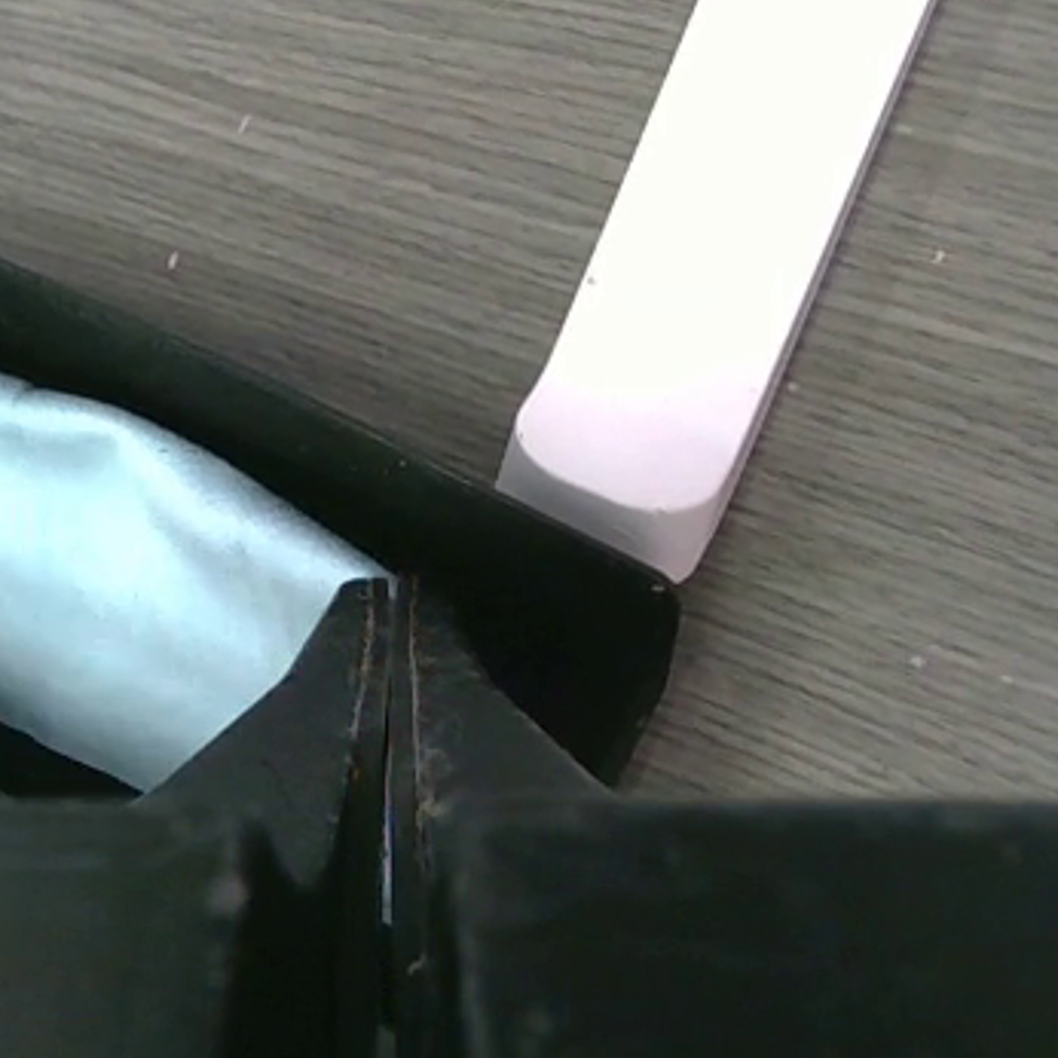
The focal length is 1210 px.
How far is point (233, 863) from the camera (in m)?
0.040
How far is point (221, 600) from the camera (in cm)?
17.0
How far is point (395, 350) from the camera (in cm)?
19.8
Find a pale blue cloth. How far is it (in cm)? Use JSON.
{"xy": [7, 548], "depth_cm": 18.6}
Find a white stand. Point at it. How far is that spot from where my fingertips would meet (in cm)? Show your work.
Where the fingertips would meet: pixel (390, 613), depth ≈ 14.9 cm
White stand: pixel (646, 408), depth ≈ 16.1 cm
Forward = object depth − fingertip depth = 16.1 − 14.9 = 1.2 cm
Right of the fingertips ≈ 3.4 cm
Down from the fingertips ≈ -2.6 cm
Total distance = √(forward² + right² + down²) = √(1.2² + 3.4² + (-2.6)²) = 4.4 cm
